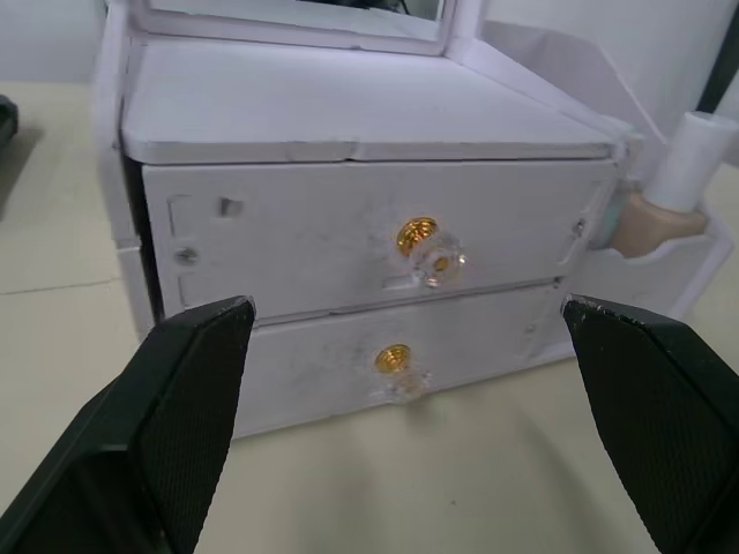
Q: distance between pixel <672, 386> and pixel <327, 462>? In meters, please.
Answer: 0.130 m.
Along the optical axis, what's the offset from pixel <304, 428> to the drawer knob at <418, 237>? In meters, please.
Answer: -0.038 m.
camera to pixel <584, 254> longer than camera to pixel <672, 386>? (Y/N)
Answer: Y.
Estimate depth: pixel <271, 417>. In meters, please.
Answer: 0.167 m.
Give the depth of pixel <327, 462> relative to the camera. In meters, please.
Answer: 0.169 m.
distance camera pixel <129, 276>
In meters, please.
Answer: 0.123 m.
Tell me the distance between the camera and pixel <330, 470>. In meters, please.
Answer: 0.166 m.
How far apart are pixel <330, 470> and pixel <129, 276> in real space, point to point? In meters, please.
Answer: 0.097 m.
